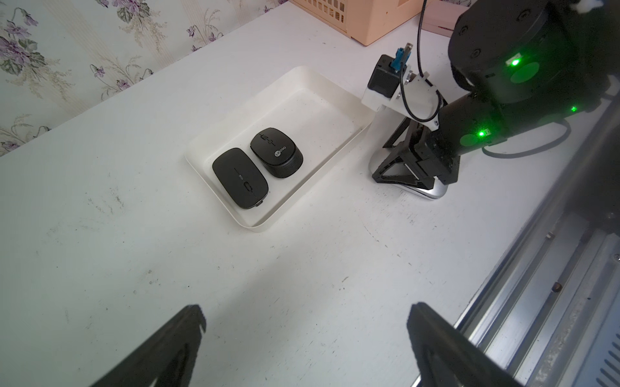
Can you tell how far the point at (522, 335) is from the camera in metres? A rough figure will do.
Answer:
0.24 m
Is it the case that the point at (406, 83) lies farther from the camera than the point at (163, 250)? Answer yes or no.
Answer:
no
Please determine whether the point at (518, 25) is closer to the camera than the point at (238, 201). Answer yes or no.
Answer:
yes
